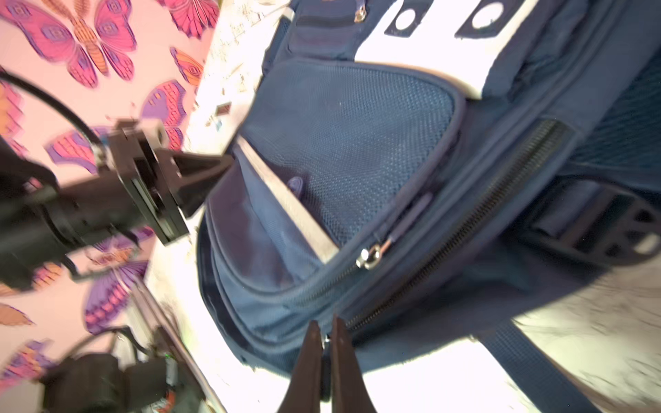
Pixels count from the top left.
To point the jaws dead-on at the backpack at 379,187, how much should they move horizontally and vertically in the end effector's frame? Right by 0.026 meters / up by 0.044 meters
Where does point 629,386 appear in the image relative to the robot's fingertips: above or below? Below
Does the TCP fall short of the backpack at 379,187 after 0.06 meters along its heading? No
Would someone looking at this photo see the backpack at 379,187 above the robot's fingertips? Yes
